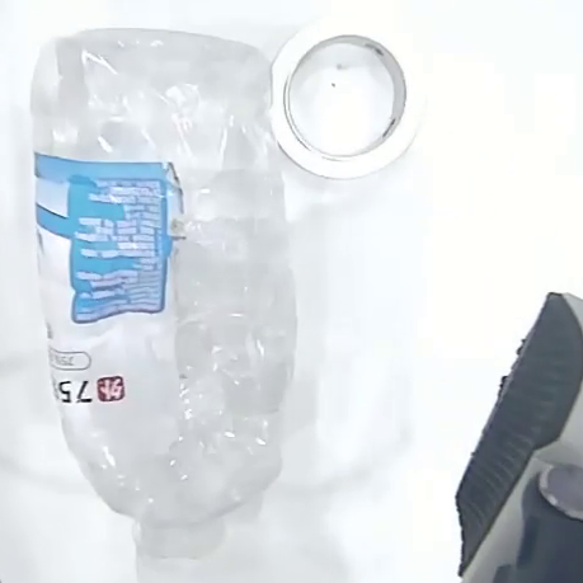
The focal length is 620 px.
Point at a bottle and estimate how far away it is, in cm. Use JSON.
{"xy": [165, 274], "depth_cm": 17.2}
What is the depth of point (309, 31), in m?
0.188
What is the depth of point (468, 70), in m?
0.201
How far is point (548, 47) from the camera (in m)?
0.199
